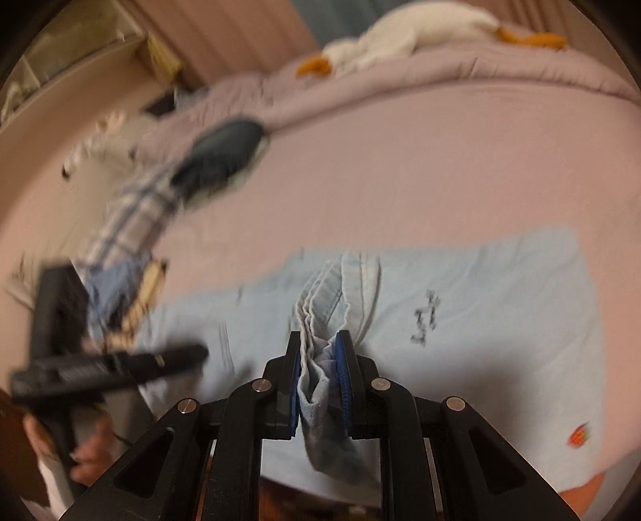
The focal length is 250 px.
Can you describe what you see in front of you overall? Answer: A light blue garment is spread on a bed with pink bedding, and part of its fabric is bunched between my black gripper jaws. A white plush toy with orange parts lies toward the back, and assorted fabrics, including a plaid one, are piled on the left. Another black device is at the left edge, with a person's hand beside it.
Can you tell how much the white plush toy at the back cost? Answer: No, I can't tell its price from what I see.
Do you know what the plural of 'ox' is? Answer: Oxen
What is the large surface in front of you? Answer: A bed with pink bedding
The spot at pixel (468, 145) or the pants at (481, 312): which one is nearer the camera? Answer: The pants at (481, 312) is closer to the camera.
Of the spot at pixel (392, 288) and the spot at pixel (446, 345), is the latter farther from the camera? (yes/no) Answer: No.
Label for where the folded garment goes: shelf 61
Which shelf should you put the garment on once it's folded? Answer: Shelf 61
